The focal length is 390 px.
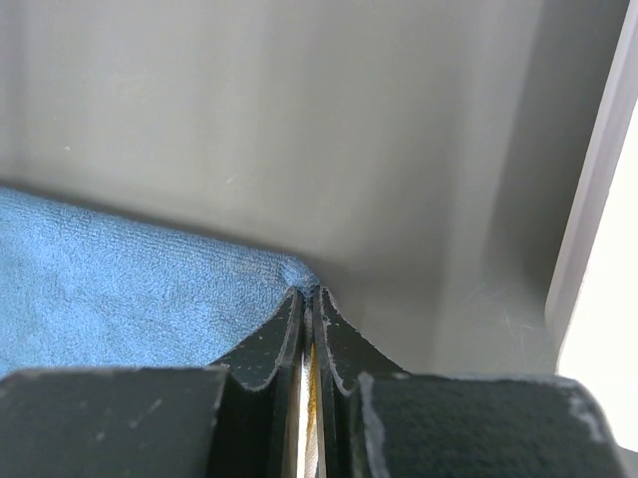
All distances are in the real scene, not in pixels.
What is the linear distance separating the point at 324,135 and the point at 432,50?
0.149ft

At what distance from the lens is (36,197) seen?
193mm

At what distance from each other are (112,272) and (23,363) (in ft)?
0.292

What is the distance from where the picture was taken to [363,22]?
13.3 cm

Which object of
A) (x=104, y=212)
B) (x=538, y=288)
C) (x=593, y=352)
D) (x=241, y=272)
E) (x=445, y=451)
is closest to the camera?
(x=445, y=451)

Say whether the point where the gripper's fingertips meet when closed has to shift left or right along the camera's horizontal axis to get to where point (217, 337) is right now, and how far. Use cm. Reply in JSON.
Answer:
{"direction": "left", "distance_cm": 4.0}

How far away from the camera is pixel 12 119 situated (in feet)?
0.642

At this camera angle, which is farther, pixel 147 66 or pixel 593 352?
pixel 147 66

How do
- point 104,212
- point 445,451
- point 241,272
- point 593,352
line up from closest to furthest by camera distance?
point 445,451 < point 593,352 < point 241,272 < point 104,212

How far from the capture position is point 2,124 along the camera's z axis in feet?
0.651

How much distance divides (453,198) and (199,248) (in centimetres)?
10.2

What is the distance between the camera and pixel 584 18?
0.112 meters

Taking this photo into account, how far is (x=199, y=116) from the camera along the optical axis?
0.523 ft

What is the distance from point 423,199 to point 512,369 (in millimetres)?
66

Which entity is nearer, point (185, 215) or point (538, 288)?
point (538, 288)

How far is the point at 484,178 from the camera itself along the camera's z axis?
12.7 cm

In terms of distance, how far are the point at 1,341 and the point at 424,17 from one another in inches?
10.12

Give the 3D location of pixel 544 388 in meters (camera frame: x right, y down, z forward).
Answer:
(0.019, 0.013, 0.033)

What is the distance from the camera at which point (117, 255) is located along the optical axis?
174 millimetres

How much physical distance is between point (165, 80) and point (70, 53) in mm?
56

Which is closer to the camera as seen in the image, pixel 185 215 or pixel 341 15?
pixel 341 15

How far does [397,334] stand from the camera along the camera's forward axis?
0.474 feet

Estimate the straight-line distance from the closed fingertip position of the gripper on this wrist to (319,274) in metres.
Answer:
0.009

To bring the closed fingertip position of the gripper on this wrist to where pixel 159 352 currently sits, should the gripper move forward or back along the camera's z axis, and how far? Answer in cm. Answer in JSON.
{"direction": "forward", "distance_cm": 2.9}

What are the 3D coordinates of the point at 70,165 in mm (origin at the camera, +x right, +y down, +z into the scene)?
(-120, -37, 187)

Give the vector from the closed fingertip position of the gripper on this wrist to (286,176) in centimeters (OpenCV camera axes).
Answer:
(-0.9, -4.5, 0.2)

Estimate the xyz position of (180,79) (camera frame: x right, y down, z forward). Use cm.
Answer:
(-5.7, -6.7, 16.0)
